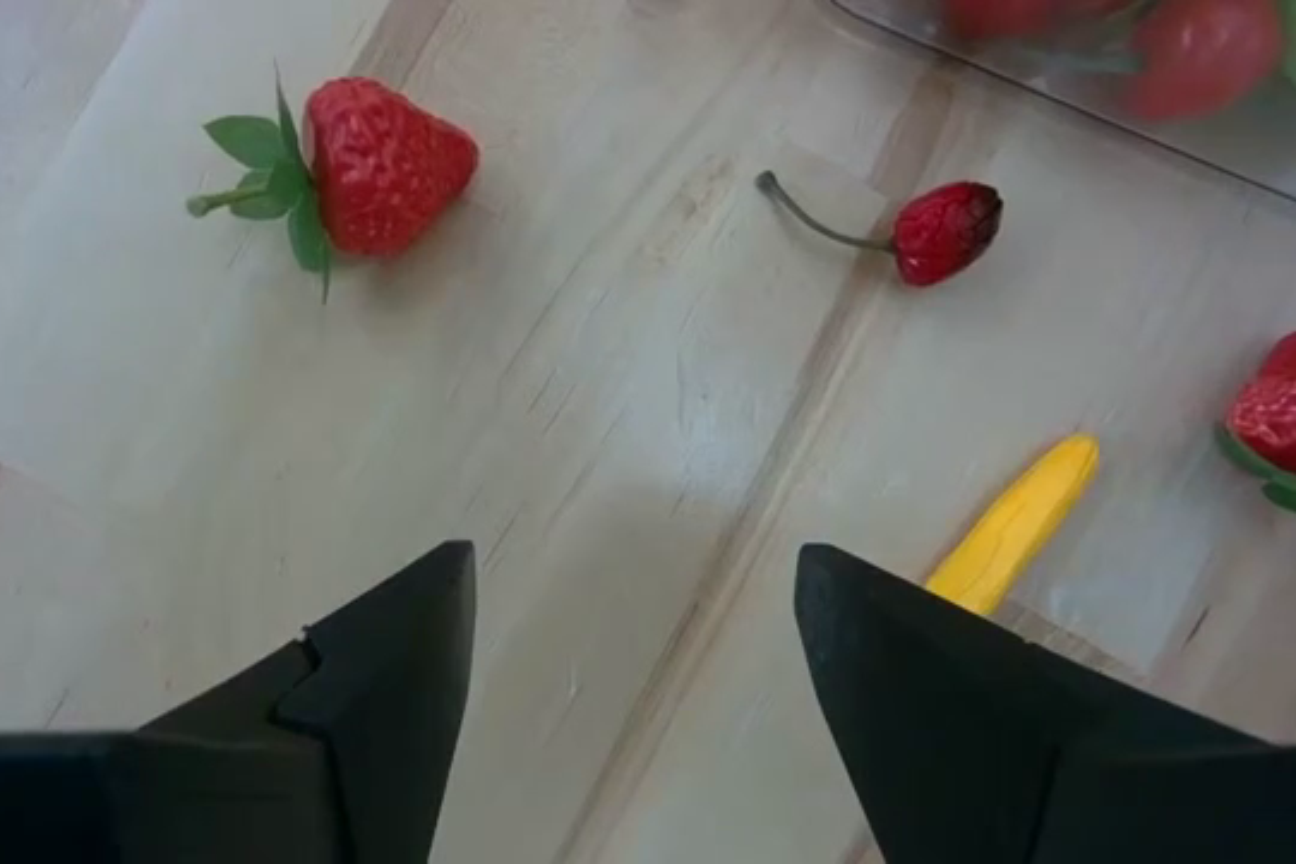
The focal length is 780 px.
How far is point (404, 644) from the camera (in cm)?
7.4
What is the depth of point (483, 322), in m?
0.166
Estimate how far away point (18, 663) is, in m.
0.159
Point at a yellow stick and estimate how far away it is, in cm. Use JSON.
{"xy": [1014, 519], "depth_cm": 16.4}
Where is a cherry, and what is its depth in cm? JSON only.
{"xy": [942, 226], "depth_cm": 15.6}
